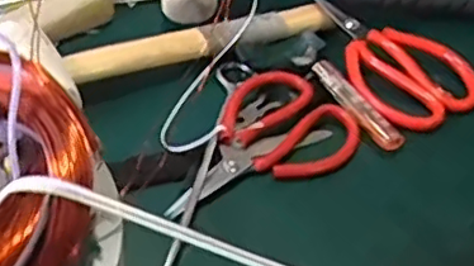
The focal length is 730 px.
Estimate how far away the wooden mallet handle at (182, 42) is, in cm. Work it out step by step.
Edge pixels: (69, 70), (324, 14)
True span: about 21.1 cm
Span in the image = sqrt((324 - 69)^2 + (70 - 14)^2) = 261 px
Distance from the camera = focal length * true span / span in the image = 730 * 21.1 / 261 = 59.0 cm
